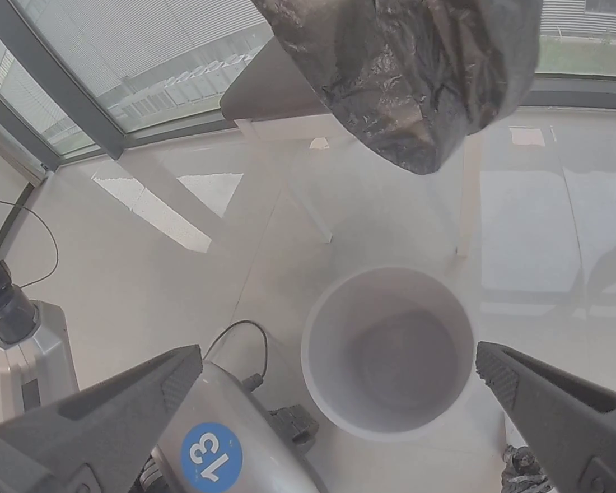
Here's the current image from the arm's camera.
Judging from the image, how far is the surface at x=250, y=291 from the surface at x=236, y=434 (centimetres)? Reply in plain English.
approx 43.4 centimetres
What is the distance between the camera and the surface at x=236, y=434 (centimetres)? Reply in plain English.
About 35.6 centimetres.
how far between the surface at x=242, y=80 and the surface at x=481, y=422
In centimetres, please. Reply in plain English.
Estimated: 71.4 centimetres.
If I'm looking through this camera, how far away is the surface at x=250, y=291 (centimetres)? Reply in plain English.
Depth: 76.5 centimetres.
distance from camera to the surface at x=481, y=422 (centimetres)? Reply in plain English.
Close to 43.5 centimetres.
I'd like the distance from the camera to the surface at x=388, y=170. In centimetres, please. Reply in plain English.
It's about 75.9 centimetres away.
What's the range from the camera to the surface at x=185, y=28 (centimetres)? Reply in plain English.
The surface at x=185, y=28 sits about 85.3 centimetres away.
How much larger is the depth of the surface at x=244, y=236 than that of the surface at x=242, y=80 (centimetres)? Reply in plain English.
It's 46.6 centimetres farther away.
